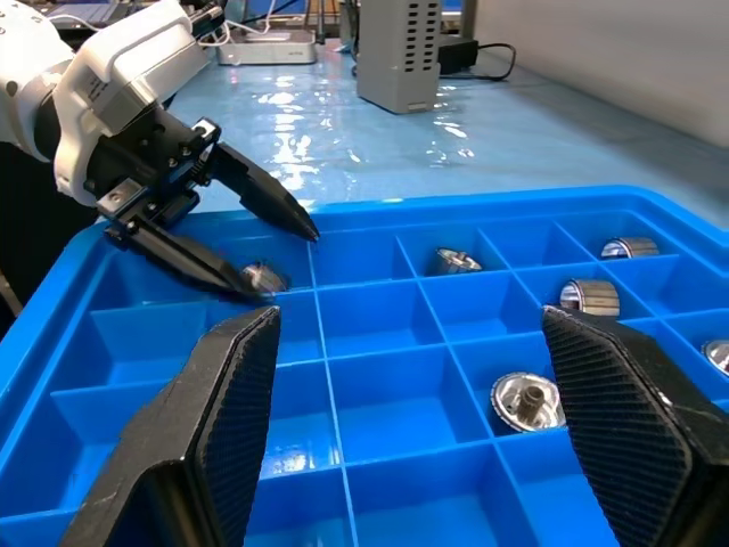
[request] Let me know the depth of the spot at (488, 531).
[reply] 0.160 m
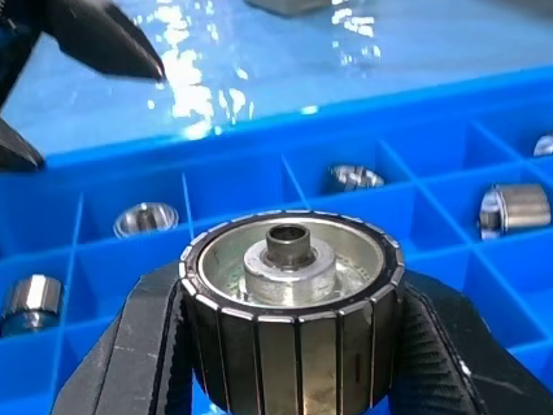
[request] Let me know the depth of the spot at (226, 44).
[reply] 0.575 m
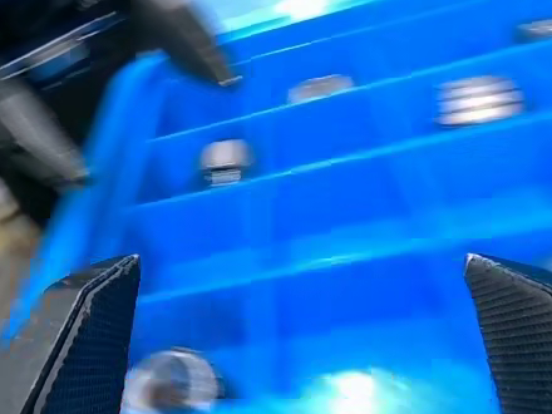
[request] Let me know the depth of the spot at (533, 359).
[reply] 0.082 m
